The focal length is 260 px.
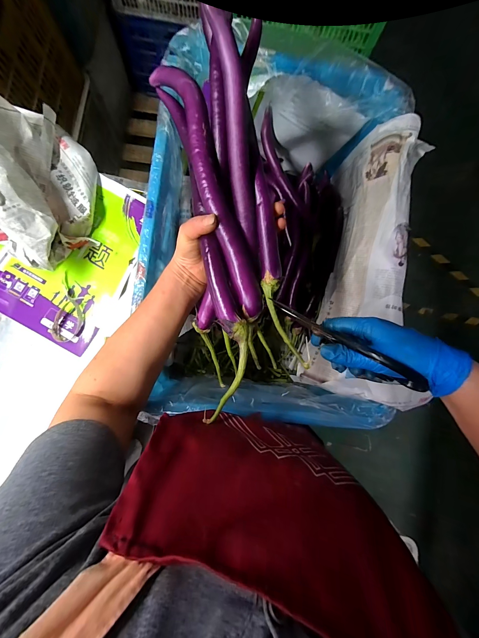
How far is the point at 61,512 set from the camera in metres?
0.173

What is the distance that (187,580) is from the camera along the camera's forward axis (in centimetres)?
15.2

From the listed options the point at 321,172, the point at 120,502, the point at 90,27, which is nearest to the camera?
the point at 120,502

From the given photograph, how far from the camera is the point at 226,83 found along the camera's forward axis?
255 mm

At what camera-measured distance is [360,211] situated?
0.482 metres

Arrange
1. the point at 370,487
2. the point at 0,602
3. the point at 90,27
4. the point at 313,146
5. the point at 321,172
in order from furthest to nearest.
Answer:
the point at 370,487, the point at 90,27, the point at 321,172, the point at 313,146, the point at 0,602

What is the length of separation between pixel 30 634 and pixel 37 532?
0.054 metres

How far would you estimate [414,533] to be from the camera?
3.999ft

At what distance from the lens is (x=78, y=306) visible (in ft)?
1.505

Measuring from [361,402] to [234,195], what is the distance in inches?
13.66

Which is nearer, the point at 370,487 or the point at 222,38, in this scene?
the point at 222,38

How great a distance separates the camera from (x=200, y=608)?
143 millimetres

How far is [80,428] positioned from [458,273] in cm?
180.2

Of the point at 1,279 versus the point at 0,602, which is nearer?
the point at 0,602

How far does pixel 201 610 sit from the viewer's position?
142 millimetres

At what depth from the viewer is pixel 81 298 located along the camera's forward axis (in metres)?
0.463

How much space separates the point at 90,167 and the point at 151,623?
1.896 ft

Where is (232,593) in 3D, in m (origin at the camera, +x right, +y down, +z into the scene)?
(-0.004, 0.161, 0.150)

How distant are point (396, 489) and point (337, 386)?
4.301ft

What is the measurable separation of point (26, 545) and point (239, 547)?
0.128m

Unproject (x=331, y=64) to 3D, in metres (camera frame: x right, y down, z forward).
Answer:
(0.156, -0.432, 0.432)

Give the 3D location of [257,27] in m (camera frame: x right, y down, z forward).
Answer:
(0.023, -0.366, 0.320)

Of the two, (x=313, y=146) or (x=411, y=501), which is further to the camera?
(x=411, y=501)
